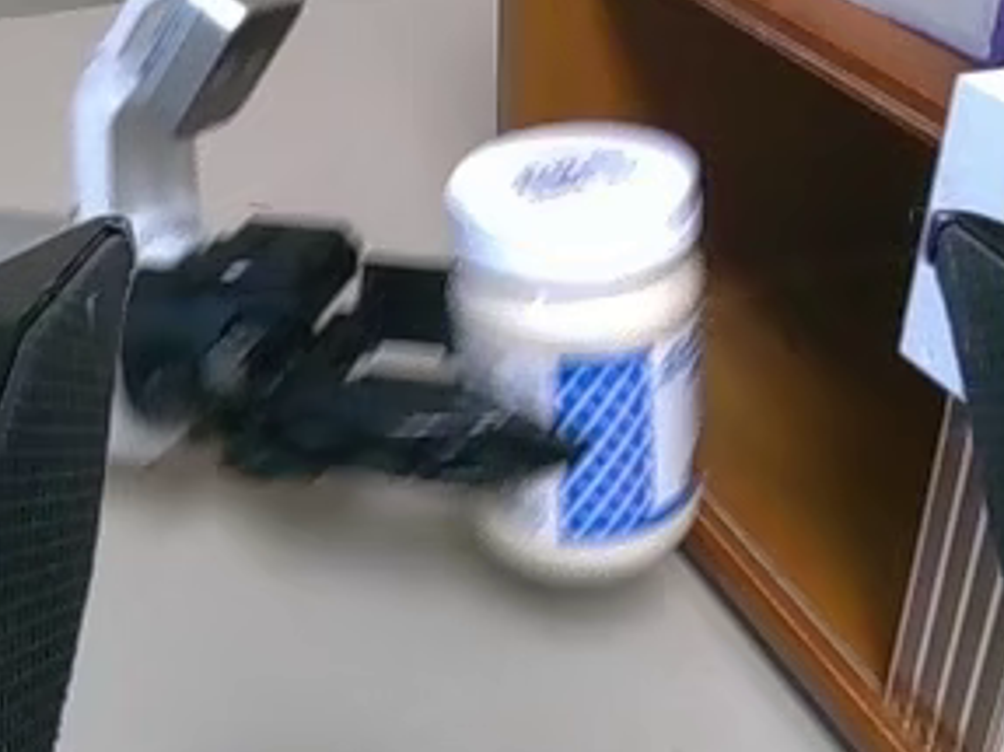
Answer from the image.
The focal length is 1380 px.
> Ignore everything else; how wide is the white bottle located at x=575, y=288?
Best guess: 2.2 in.
